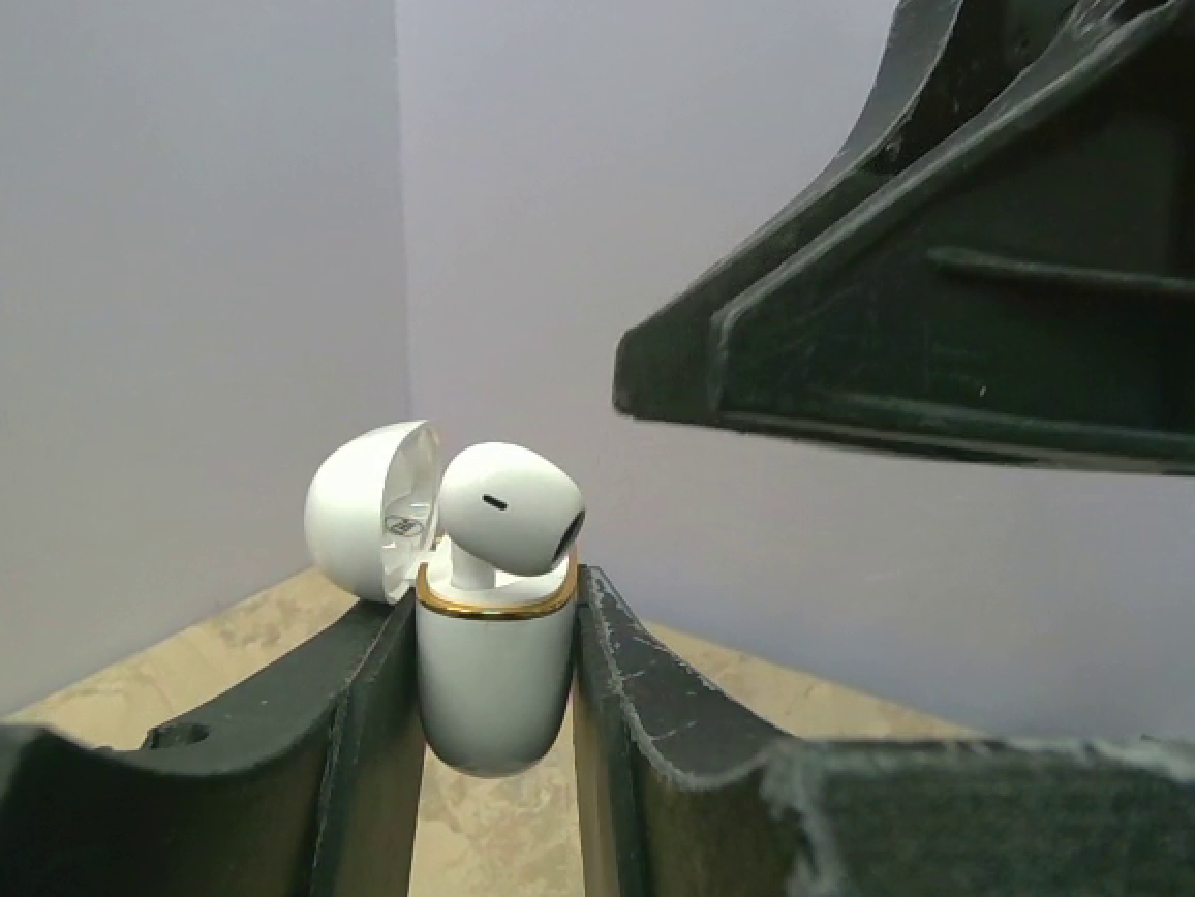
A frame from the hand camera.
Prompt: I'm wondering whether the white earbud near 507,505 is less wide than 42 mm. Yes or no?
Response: Yes.

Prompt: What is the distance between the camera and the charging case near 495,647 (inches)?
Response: 4.2 in.

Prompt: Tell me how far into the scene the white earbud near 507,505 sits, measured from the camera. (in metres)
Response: 0.096 m.

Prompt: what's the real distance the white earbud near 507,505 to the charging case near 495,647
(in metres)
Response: 0.021 m.

